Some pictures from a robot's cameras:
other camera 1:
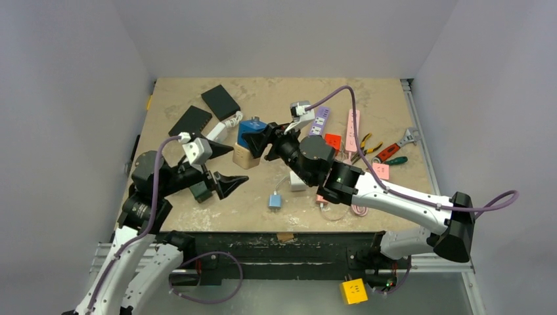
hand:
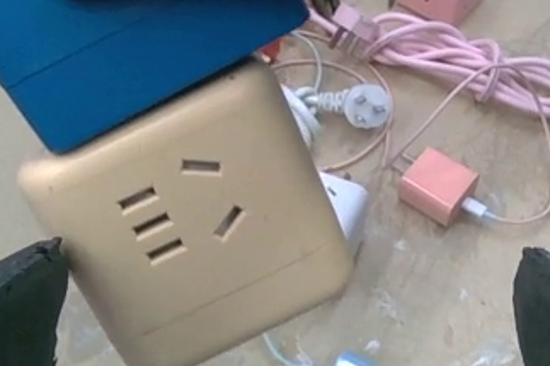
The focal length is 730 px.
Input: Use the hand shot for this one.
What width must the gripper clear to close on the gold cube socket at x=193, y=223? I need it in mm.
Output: 54 millimeters.
